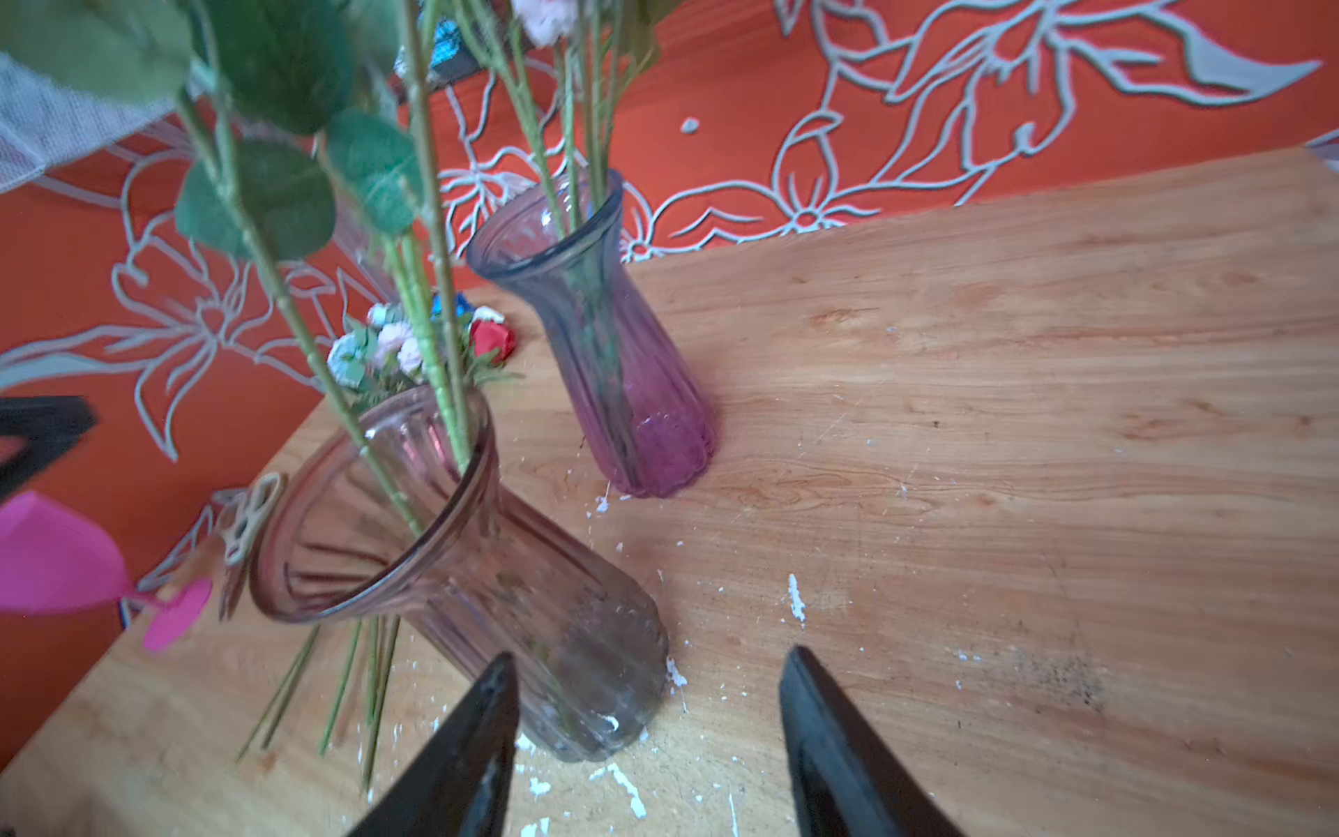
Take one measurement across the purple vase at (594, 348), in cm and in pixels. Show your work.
True size ≈ 22.7 cm
Opposite edges: (532, 188), (651, 494)
Size in the image = √((651 − 532)² + (494 − 188)²) = 328 px
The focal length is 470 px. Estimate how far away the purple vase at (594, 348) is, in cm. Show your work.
Distance from the camera = focal length × true size / size in the image = 470 × 22.7 / 328 = 32.5 cm
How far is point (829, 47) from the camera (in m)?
0.470
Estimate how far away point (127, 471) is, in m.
0.576
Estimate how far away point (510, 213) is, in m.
0.301
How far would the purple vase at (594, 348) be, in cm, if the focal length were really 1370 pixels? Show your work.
Distance from the camera = focal length × true size / size in the image = 1370 × 22.7 / 328 = 94.8 cm
